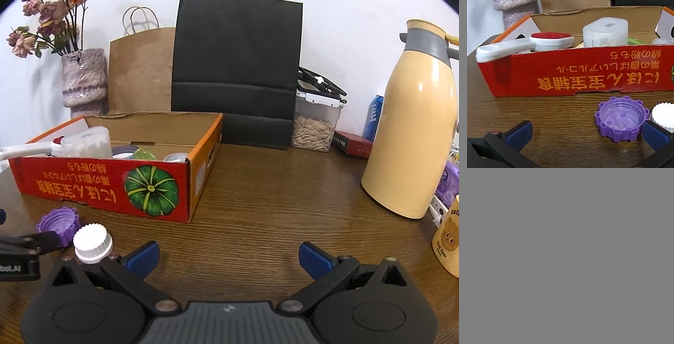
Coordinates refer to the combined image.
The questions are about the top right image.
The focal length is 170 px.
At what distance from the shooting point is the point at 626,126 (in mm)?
155

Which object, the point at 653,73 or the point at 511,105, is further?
the point at 511,105

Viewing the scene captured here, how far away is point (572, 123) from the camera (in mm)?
192

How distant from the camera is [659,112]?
0.528 ft

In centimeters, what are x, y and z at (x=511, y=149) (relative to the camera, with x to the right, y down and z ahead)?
(-3.0, 3.3, 7.9)

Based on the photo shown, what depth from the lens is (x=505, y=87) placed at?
0.24 meters

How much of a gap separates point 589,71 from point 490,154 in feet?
0.48

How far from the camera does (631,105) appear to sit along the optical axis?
172 millimetres

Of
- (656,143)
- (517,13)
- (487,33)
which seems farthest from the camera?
(487,33)

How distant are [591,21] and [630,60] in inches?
9.23

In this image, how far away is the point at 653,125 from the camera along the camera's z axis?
4.50 inches

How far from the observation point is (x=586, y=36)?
0.19 m

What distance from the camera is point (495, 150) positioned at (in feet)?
0.25

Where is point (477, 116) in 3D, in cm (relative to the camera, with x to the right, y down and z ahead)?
(-13.8, 4.8, 22.5)

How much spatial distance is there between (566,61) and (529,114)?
3.28 inches

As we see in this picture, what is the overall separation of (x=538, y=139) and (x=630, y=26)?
0.33 metres

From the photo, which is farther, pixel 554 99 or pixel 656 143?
pixel 554 99

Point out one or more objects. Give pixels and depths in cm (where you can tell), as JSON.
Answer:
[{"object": "red-and-white brush", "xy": [524, 44], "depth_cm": 22.3}, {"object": "white ribbed cap", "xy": [667, 116], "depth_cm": 15.4}, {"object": "wooden table", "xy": [566, 110], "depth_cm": 21.2}, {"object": "red cardboard box", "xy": [600, 73], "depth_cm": 20.0}, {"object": "clear container", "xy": [605, 31]}, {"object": "purple ridged cap", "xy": [620, 120], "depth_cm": 16.1}]
